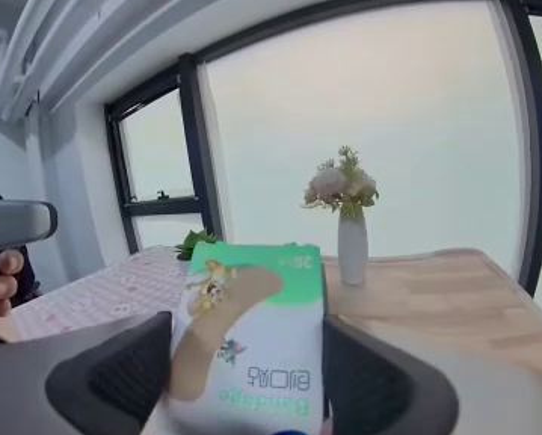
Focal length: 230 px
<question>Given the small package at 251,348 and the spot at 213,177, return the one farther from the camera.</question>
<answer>The spot at 213,177.</answer>
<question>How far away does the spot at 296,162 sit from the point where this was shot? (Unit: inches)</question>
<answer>Roughly 44.8 inches.</answer>
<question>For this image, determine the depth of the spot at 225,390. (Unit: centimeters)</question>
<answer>Roughly 8.1 centimeters.</answer>
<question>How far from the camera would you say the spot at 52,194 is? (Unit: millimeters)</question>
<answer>Roughly 1611 millimeters.</answer>
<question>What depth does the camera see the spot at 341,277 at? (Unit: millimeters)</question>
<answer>Roughly 581 millimeters.</answer>
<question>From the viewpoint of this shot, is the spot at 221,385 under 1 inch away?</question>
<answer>No.</answer>
